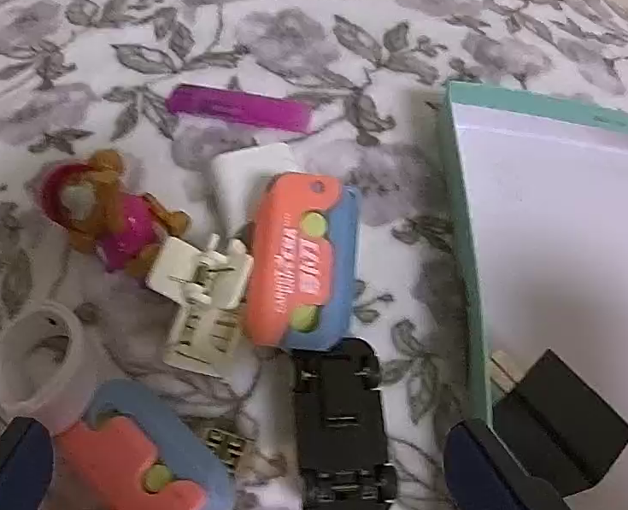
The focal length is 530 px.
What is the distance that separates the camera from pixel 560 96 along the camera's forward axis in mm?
320

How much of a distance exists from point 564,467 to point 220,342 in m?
0.141

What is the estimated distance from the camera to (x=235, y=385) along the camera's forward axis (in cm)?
21.0

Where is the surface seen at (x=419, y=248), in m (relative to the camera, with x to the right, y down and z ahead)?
(0.051, -0.004, 0.251)

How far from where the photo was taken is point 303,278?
198mm

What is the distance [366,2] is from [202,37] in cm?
12.4

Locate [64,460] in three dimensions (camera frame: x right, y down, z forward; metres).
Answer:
(-0.101, 0.084, 0.186)

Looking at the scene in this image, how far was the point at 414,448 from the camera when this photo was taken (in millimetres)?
202

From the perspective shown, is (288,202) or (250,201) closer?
(288,202)

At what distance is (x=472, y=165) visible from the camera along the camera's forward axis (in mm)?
278

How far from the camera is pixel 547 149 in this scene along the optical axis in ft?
0.950

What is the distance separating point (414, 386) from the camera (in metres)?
0.216

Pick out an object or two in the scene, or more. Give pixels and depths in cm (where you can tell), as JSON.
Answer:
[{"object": "grey ring", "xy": [43, 364]}, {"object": "black charger block", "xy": [559, 414], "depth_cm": 17.0}, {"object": "purple stick", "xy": [243, 110], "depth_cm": 28.0}]

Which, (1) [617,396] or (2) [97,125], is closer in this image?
(1) [617,396]

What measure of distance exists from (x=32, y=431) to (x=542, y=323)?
21.7 centimetres

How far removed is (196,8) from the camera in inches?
13.46

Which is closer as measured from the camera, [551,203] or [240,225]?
[240,225]

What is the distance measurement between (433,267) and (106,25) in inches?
11.04
